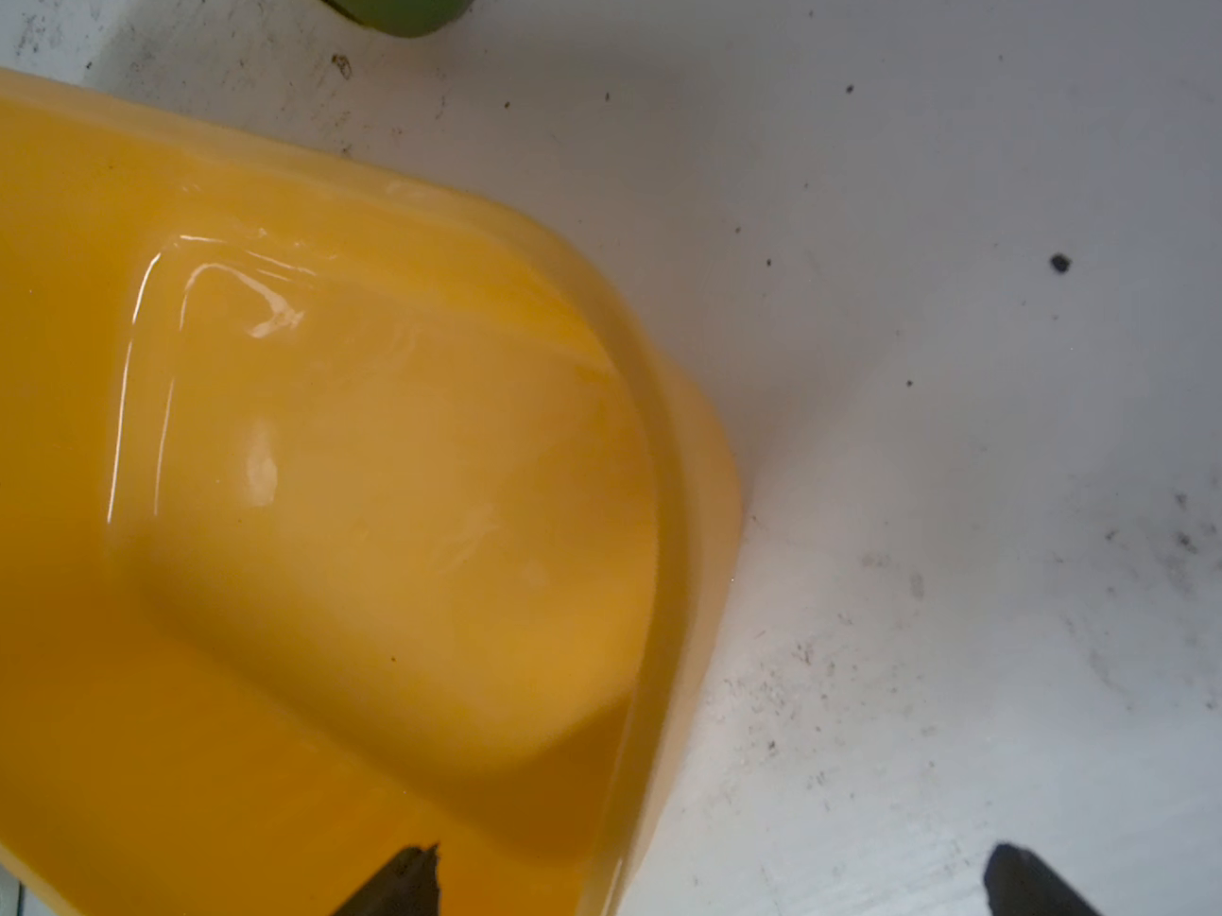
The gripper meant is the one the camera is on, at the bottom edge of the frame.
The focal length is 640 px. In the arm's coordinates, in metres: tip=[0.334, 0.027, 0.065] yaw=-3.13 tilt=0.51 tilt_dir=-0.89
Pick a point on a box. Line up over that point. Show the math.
Box: at (82, 547)
Spot straight below the gripper: (788, 731)
Offset right in the image ≈ -0.240 m
Offset up in the image ≈ 0.033 m
Image right, in the arm's axes = (cos(yaw), sin(yaw)) = (cos(-3.13), sin(-3.13)) = (-1.000, -0.012)
Image up, in the arm's axes = (-sin(yaw), cos(yaw)) = (0.012, -1.000)
Move = offset right × image right + offset up × image up = -0.240 × (-1.000, -0.012) + 0.033 × (0.012, -1.000) = (0.240, -0.030) m
New position = tip + move = (0.334, 0.027) + (0.240, -0.030) = (0.574, -0.003) m
Distance to move = √(0.240² + (-0.030)²) = 0.242 m
Lined up to begin with (within 0.02 m)? 0.242 ≥ 0.02, so no
